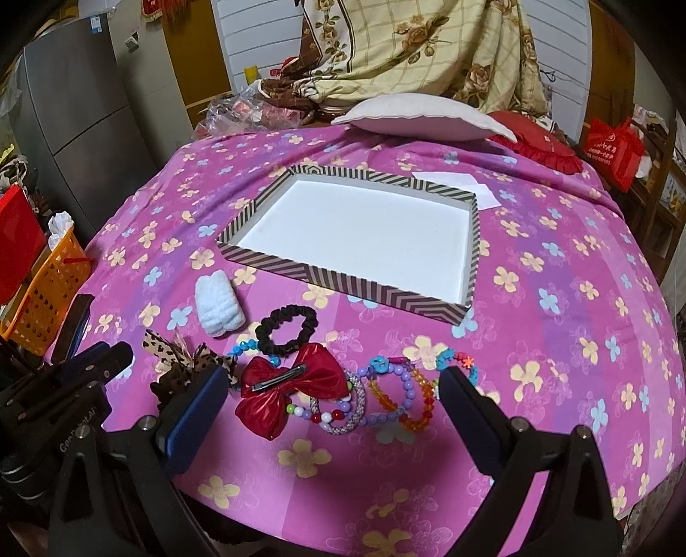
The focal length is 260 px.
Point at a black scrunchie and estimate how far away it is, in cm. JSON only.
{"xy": [279, 316], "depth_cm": 28.0}
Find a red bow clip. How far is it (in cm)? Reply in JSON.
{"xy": [315, 374], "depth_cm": 21.5}
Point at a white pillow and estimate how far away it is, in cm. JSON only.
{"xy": [439, 118], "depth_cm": 44.2}
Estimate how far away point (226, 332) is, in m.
0.289
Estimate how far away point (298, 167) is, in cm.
44.9
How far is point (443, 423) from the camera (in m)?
0.203
